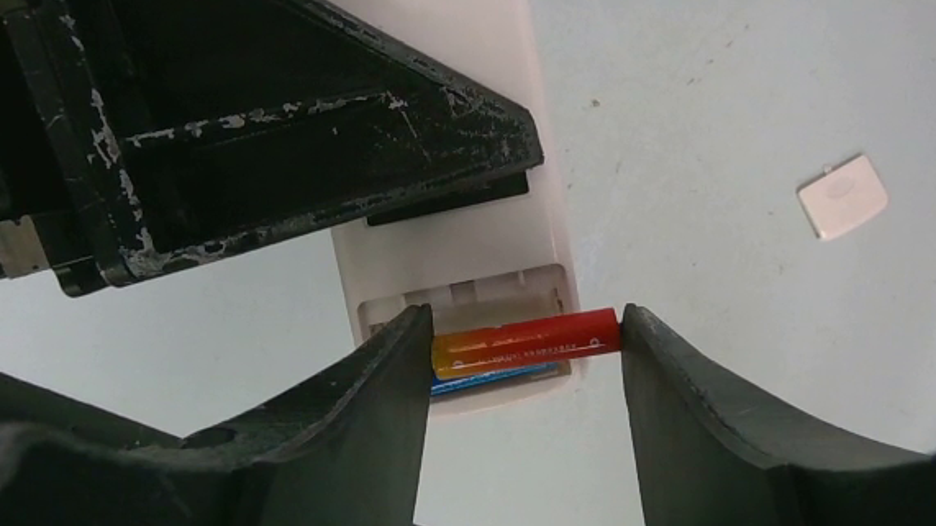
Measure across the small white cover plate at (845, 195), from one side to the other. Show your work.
Physical size ≈ 3.7 cm
Opposite edges: (829, 171), (858, 226)
Size in pixels = √((858 − 829)² + (226 − 171)²) = 62 px
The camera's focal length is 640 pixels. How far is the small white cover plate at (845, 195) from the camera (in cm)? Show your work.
Distance from the camera = focal length × physical size / size in pixels = 640 × 3.7 / 62 = 38.2 cm
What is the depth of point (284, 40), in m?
0.128
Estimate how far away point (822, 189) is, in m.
0.371
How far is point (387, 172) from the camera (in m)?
0.135
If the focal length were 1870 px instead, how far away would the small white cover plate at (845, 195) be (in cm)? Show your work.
Distance from the camera = focal length × physical size / size in pixels = 1870 × 3.7 / 62 = 111.6 cm
